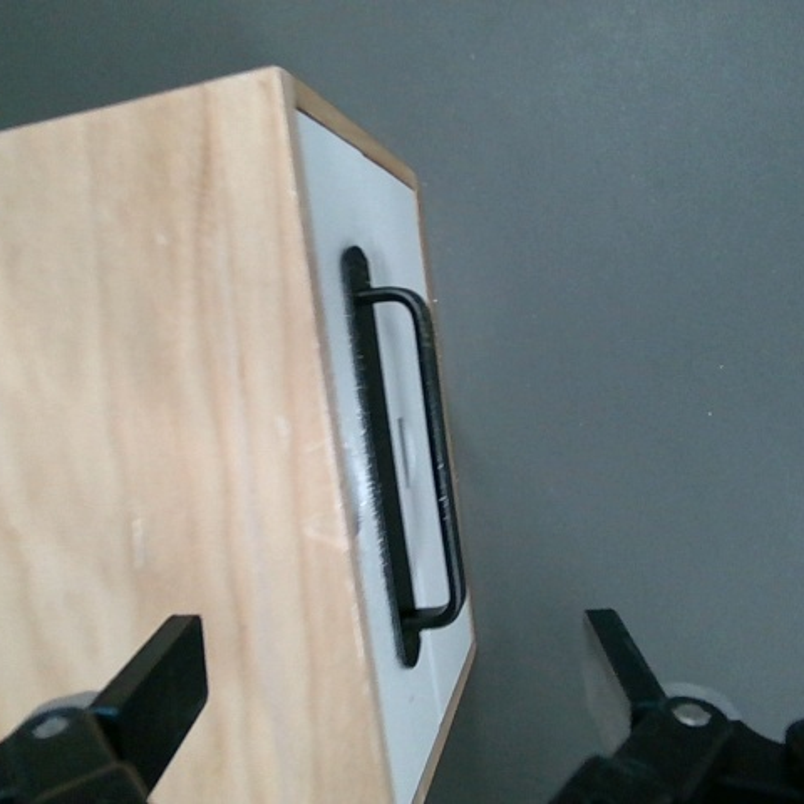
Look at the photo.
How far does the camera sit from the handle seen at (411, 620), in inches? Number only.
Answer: 12.2
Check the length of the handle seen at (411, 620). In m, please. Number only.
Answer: 0.162
